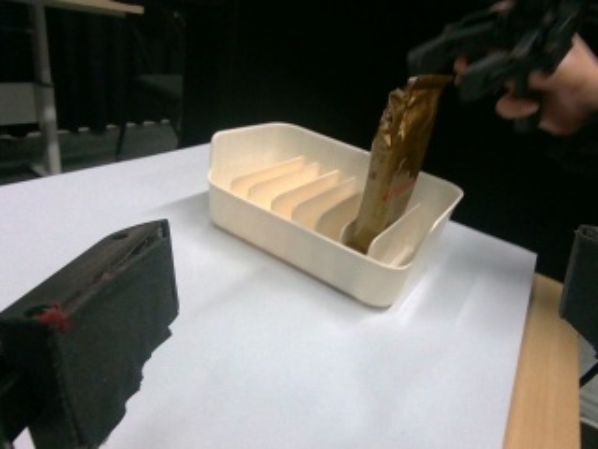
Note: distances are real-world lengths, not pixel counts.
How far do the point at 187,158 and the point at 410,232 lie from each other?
0.339 m

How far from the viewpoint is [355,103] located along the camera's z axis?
125.0 centimetres

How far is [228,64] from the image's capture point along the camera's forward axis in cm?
146.1

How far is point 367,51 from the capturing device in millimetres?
1191

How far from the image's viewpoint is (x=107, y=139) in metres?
2.331

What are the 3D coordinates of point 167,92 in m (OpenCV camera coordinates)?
(-0.539, -0.544, 1.706)

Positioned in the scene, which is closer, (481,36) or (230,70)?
(481,36)

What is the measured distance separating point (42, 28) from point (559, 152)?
66.46 inches

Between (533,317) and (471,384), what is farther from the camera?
(533,317)

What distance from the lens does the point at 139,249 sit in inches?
3.08

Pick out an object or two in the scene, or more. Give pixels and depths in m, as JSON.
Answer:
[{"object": "brown packet", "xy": [393, 169], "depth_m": 0.323}, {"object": "rack", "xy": [296, 246], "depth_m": 0.365}]

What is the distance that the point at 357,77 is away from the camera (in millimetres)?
1223

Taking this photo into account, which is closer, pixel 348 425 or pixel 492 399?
pixel 348 425

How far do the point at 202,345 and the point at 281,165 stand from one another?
0.219 m

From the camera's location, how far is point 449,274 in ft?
1.408

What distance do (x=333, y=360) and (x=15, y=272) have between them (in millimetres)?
246

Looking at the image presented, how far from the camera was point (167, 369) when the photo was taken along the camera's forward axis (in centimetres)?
26.2

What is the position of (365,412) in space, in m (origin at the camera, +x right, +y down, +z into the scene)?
(0.043, 0.120, 0.256)
